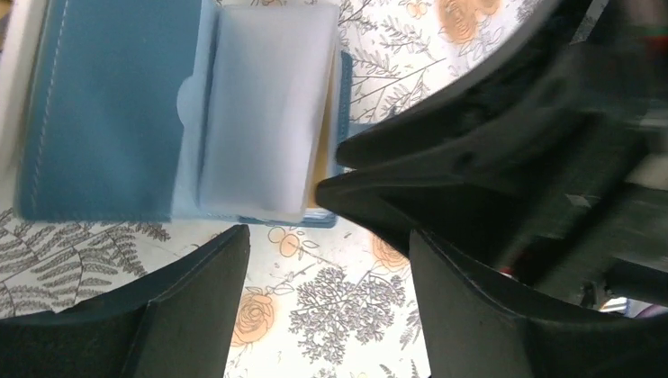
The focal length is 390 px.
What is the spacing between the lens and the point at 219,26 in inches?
6.67

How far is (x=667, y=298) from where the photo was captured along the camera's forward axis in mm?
344

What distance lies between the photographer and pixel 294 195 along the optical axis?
150mm

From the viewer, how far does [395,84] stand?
252mm

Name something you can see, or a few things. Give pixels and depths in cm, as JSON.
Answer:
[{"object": "card holder", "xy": [115, 99], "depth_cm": 12.2}]

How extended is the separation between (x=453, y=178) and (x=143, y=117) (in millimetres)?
106

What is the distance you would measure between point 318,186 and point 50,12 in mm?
107

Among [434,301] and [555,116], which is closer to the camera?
[555,116]

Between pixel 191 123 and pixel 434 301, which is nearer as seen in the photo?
pixel 434 301

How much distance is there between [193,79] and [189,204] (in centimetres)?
5.1

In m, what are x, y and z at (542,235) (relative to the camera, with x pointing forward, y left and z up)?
(0.115, -0.062, -0.014)

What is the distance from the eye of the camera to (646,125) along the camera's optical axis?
0.08m

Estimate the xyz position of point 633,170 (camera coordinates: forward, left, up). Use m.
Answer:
(0.085, -0.067, 0.004)

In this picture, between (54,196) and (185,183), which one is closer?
(54,196)

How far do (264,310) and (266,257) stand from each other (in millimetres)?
28

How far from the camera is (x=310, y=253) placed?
0.22 m

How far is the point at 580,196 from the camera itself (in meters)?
0.10

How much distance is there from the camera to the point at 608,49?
0.09 m
